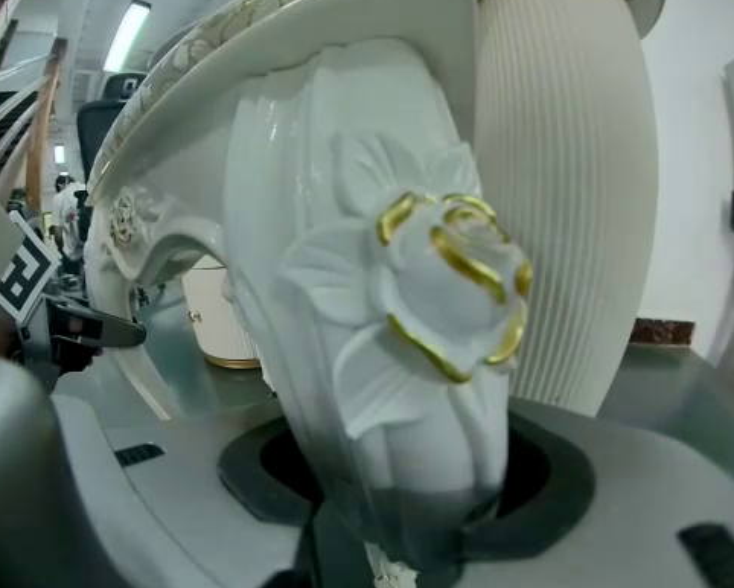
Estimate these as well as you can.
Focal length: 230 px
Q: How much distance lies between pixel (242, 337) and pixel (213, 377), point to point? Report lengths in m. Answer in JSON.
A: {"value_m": 0.128}
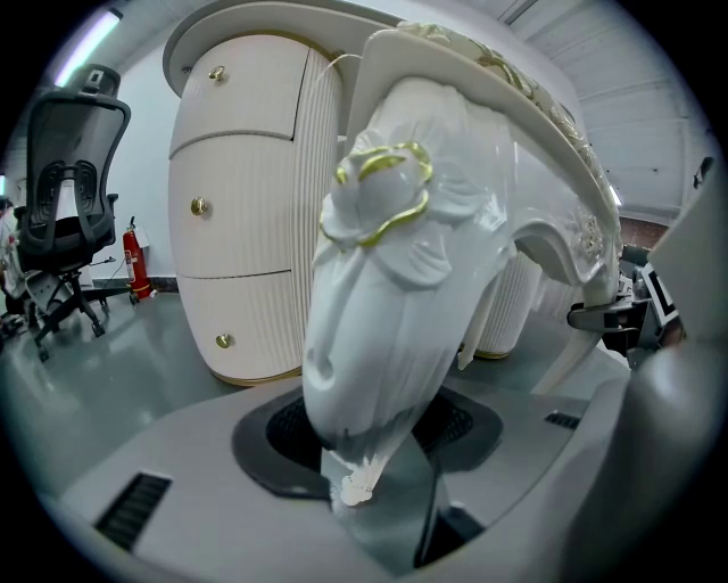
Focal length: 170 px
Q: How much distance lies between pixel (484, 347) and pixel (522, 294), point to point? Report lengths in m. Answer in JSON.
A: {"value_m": 0.178}
